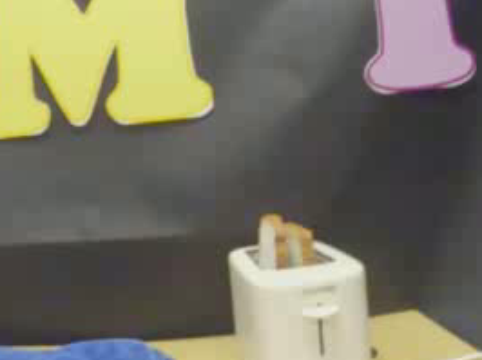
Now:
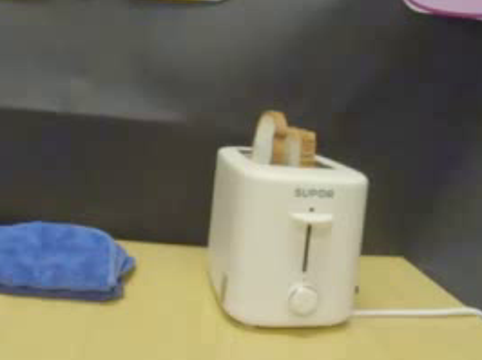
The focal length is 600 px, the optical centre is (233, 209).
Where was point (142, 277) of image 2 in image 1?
out of view
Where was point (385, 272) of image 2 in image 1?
[399, 328]
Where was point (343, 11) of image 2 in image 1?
[315, 105]
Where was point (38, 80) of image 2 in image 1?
[53, 208]
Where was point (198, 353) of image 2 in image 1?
out of view
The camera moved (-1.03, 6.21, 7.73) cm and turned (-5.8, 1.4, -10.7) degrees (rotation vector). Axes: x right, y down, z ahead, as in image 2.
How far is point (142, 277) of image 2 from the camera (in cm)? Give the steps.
In image 1: out of view, so can't triangulate
Estimated depth ≈ 71.5 cm
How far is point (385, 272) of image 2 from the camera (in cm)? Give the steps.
In image 1: (399, 328)
Lens distortion: too large to triangulate
Estimated depth ≈ 82.2 cm
